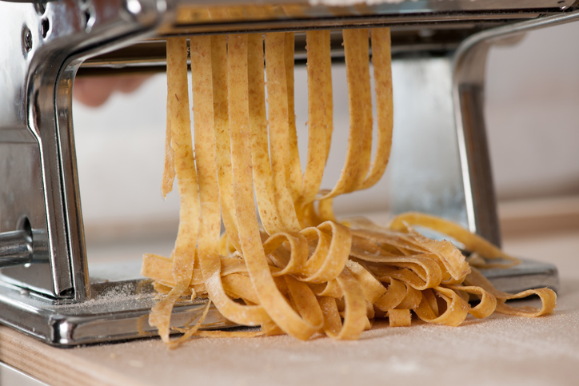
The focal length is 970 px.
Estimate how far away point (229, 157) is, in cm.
33.6
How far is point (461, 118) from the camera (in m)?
0.416
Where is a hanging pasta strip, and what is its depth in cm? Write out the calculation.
Pixel: (182, 184)
Endpoints: (168, 340), (182, 37)
Span in the image = √((182 − 168)² + (340 − 37)²) = 303 px
Actual span ≈ 10.3 cm
Distance from the camera = focal length × actual span / span in the image = 970 × 10.3 / 303 = 33.0 cm
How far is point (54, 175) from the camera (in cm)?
32.1
